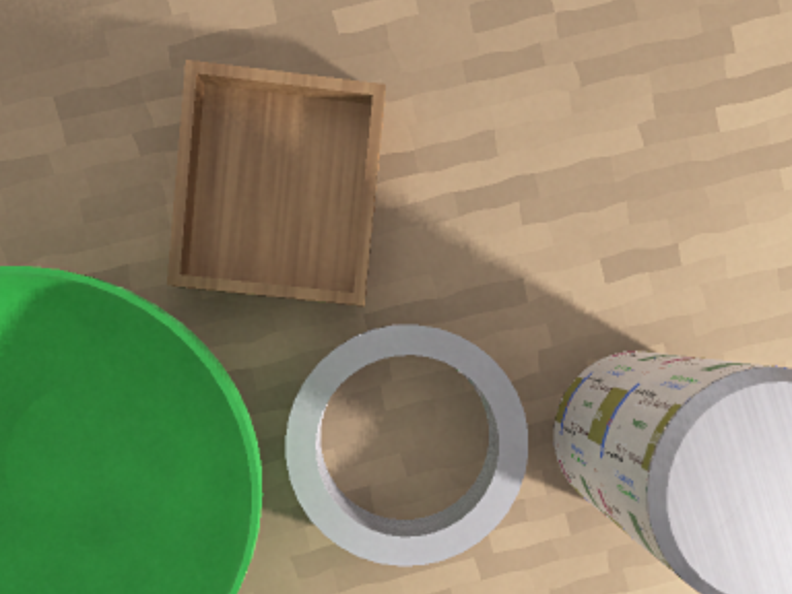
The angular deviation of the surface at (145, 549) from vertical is 63°.
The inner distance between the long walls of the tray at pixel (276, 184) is 2.8 inches.
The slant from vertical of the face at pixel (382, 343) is 90°.
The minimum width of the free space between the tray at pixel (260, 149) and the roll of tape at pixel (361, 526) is 0.4 inches.
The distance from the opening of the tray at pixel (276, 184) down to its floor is 0.5 inches.
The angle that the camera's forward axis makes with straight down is 3°.
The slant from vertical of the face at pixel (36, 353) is 58°.
